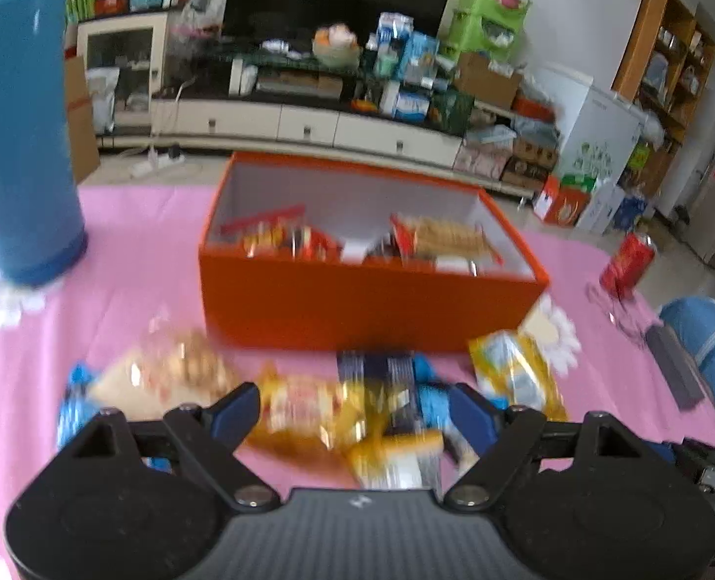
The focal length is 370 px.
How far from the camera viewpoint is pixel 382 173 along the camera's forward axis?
380mm

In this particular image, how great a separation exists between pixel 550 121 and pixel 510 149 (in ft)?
1.137

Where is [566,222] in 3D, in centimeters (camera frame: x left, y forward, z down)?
(-112.7, 172.7, -37.1)

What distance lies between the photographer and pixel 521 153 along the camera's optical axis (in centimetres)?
154.3

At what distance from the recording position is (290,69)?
1.364m

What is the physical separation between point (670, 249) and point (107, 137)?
397.9cm

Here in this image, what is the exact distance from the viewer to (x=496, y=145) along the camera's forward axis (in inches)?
59.78

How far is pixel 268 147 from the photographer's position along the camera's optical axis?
142.7cm

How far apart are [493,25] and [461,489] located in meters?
2.041

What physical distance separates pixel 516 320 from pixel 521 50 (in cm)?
212.2

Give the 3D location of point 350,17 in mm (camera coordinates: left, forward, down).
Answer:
(36, 1333, -1245)

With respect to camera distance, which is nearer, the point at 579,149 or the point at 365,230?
the point at 365,230

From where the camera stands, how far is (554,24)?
1520 mm

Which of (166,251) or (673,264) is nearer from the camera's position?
(166,251)

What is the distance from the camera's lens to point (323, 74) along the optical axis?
53.67 inches

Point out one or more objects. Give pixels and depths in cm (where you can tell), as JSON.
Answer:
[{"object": "orange box", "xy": [366, 302], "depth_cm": 26.6}, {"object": "red date packet", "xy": [282, 235], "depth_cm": 30.3}, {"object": "tall blue thermos", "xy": [17, 130]}, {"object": "biscuit packet", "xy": [445, 238], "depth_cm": 30.2}, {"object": "pink flowered tablecloth", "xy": [145, 267], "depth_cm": 33.5}, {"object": "red can", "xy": [628, 264], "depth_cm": 47.3}]

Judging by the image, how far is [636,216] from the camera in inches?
73.75

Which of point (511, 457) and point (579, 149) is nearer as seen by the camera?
point (511, 457)
